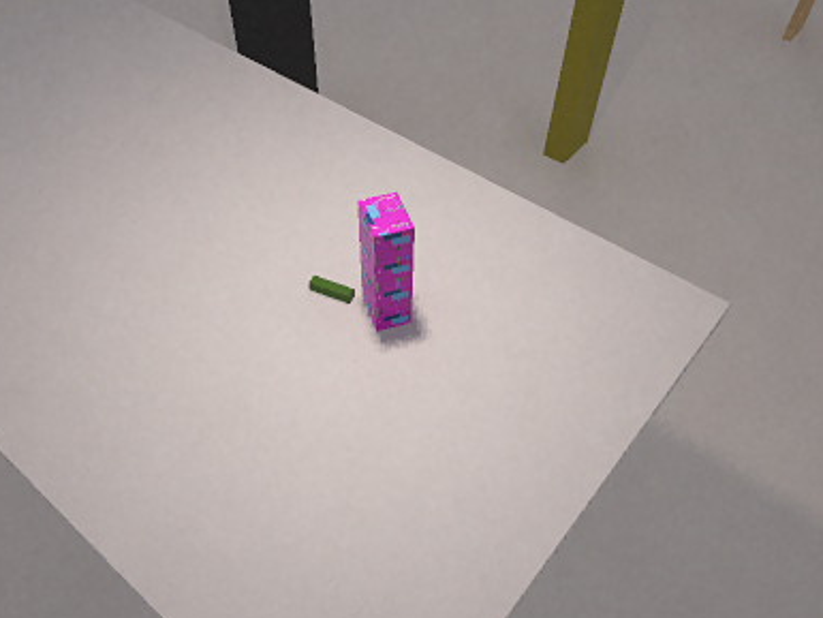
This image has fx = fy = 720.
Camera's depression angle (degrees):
50
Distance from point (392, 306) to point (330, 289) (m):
0.112
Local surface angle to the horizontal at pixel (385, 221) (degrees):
1
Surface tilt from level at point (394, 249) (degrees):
90
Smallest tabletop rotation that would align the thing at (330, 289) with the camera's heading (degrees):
68
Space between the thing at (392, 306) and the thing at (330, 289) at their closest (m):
0.011
